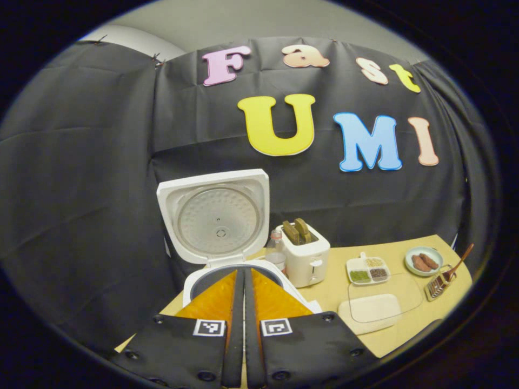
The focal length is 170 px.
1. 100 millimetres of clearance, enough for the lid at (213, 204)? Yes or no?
No
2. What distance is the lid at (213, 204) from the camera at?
396 millimetres
